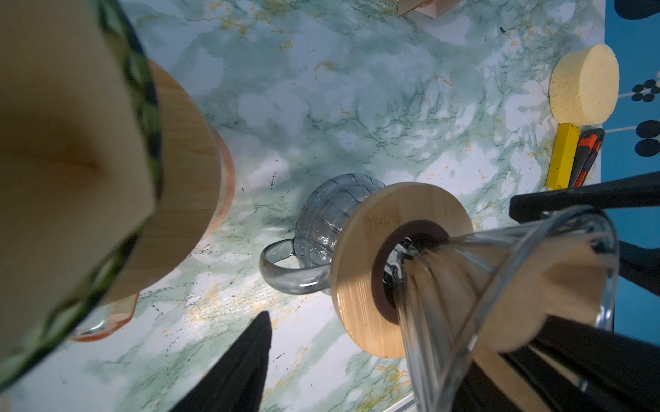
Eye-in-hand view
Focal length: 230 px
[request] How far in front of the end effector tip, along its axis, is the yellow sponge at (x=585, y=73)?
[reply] approx. 27.3 cm
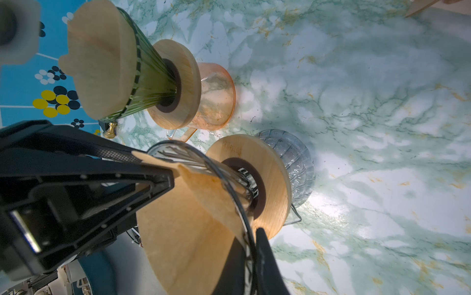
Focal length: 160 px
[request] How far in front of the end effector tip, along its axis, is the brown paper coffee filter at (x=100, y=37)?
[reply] approx. 10.7 cm
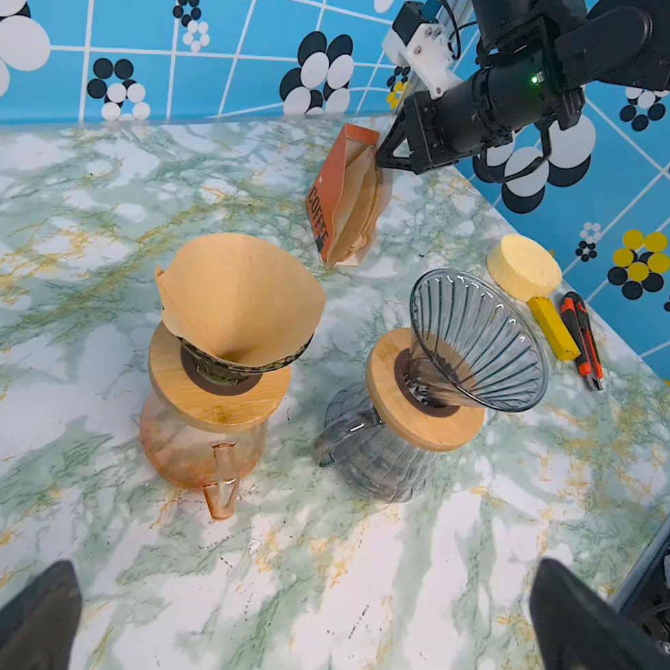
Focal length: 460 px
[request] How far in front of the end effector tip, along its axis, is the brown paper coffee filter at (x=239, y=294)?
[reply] approx. 23.2 cm
